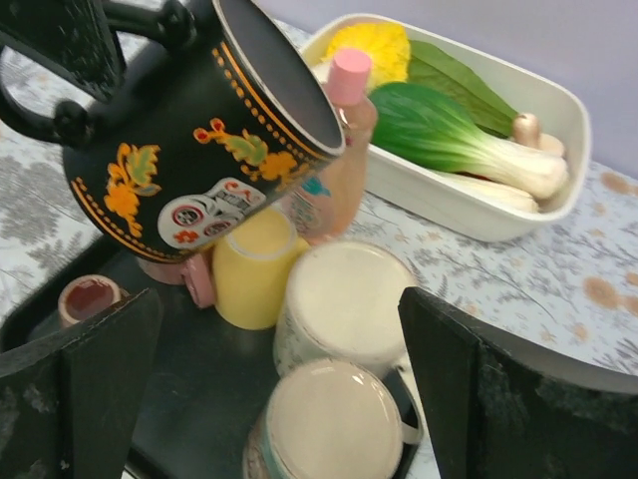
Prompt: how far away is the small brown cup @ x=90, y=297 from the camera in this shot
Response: 30.0 centimeters

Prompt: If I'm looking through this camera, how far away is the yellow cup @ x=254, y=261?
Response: 32.7 centimeters

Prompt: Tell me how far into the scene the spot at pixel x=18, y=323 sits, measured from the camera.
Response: 34.6 centimeters

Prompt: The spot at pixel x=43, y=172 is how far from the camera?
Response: 46.2 centimeters

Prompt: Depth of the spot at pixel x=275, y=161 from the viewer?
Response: 18.9 centimeters

